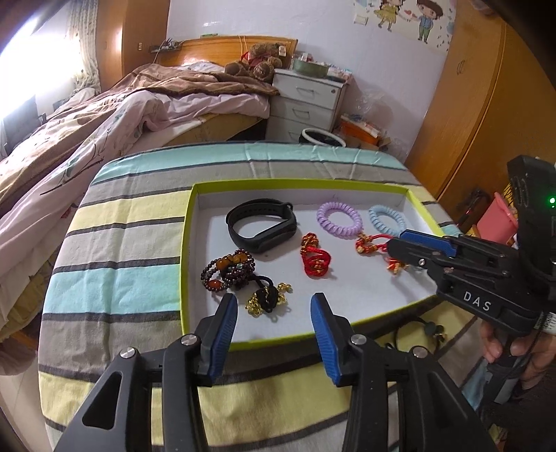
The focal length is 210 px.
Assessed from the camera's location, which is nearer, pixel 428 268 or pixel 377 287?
pixel 428 268

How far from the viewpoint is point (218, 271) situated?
16.5 cm

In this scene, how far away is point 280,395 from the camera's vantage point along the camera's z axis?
0.12m

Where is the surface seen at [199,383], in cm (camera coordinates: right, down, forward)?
(-2.8, 5.2, 6.3)

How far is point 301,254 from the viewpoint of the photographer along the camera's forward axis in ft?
0.61

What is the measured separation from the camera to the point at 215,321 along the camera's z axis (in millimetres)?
89

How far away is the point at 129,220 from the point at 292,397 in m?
0.22

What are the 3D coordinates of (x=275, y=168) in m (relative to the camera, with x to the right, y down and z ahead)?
(-0.001, -0.103, 0.282)

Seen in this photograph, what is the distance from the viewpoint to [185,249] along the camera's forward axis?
0.485 feet

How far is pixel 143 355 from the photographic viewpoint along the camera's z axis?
0.223ft

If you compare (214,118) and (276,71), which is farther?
(276,71)

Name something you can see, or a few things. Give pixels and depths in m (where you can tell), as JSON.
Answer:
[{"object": "striped cloth", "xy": [132, 278], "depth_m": 0.150}, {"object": "black wristband", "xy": [261, 224]}, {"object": "light blue coil band", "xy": [386, 220]}, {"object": "red cord bracelet", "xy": [315, 259]}, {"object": "purple coil band", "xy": [339, 219]}, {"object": "bed", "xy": [104, 115]}]

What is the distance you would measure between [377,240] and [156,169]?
296 millimetres

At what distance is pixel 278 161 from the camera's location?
29.7 centimetres

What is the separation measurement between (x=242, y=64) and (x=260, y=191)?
1334 millimetres

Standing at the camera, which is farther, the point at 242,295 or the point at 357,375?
the point at 242,295

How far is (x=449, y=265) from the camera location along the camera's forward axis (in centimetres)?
10.5

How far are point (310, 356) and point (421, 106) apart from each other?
1720 mm
